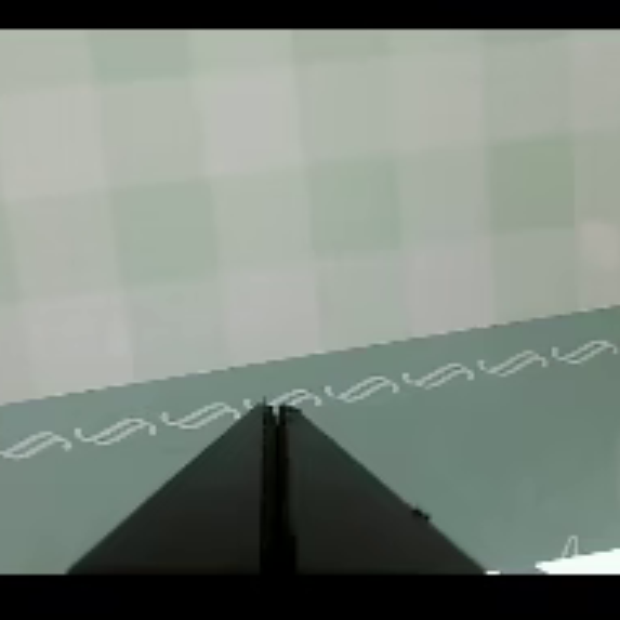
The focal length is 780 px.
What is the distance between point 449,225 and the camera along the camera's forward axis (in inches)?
13.19

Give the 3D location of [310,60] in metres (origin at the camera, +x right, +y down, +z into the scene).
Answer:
(0.000, -0.100, 0.311)

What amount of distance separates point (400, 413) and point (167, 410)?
0.102m

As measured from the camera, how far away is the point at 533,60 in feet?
1.085

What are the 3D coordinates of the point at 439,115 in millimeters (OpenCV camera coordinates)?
(54, -81, 326)

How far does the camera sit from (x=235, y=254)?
0.318 metres

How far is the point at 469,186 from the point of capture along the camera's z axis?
1.096ft

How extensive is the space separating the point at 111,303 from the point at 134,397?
0.131 ft

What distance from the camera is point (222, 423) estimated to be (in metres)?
0.327

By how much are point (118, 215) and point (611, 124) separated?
0.703ft

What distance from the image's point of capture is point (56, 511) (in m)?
0.319

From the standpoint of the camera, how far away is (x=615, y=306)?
35.7 cm

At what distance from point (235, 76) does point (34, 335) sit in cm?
13.0

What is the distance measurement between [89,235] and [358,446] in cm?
14.5

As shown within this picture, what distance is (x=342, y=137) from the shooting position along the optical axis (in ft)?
1.048

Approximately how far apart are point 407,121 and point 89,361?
0.163 m

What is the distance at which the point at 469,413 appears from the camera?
351mm

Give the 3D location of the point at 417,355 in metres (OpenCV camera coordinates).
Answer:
(0.047, 0.020, 0.341)
